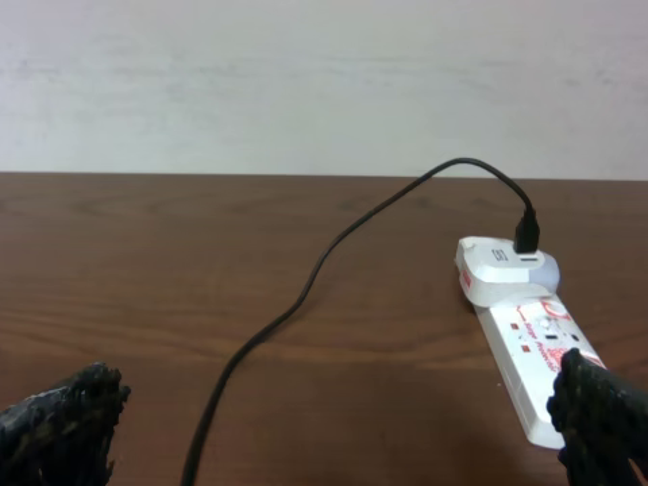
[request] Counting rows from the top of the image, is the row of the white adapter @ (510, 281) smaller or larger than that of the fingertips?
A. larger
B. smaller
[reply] B
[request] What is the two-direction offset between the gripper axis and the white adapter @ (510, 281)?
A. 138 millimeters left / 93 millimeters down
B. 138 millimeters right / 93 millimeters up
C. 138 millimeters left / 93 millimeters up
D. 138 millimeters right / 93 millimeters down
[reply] D
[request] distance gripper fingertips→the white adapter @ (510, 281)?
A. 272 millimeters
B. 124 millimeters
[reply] A
